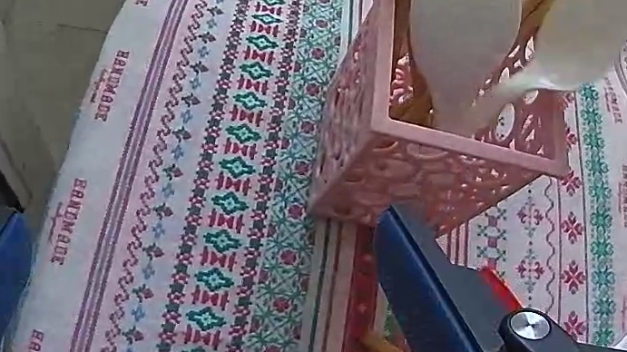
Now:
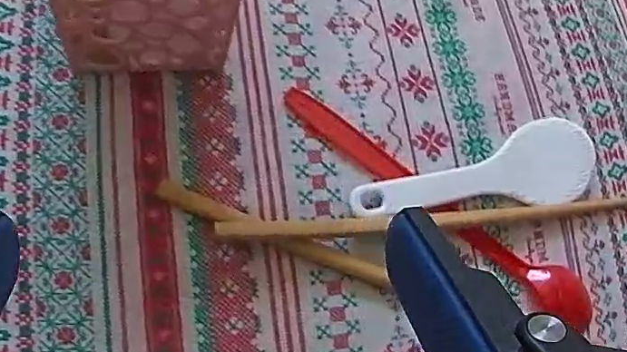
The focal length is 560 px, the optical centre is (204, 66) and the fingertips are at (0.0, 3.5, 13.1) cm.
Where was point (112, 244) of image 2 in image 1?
out of view
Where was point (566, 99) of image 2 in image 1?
out of view
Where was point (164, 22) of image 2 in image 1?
[424, 201]
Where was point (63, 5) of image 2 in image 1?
[356, 174]
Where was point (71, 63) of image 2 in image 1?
[308, 204]
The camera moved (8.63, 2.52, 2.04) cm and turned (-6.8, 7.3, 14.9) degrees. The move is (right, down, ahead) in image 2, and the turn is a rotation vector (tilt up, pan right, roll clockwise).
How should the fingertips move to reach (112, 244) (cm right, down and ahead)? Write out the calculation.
In image 1: out of view, so can't triangulate
Estimated depth ~ 21.4 cm
Right of the camera ~ -3.6 cm
Down from the camera ~ 7.1 cm
Offset = (right, down, depth) - fingertips = (-3.6, 7.1, 21.4) - (0.0, 3.5, 13.1) = (-3.6, 3.6, 8.3) cm
Between the fingers? no
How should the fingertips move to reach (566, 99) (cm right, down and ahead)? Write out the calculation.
In image 1: out of view, so can't triangulate
Estimated depth ~ 25.8 cm
Right of the camera ~ 19.7 cm
Down from the camera ~ 1.8 cm
Offset = (right, down, depth) - fingertips = (19.7, 1.8, 25.8) - (0.0, 3.5, 13.1) = (19.7, -1.7, 12.7) cm
Between the fingers? no
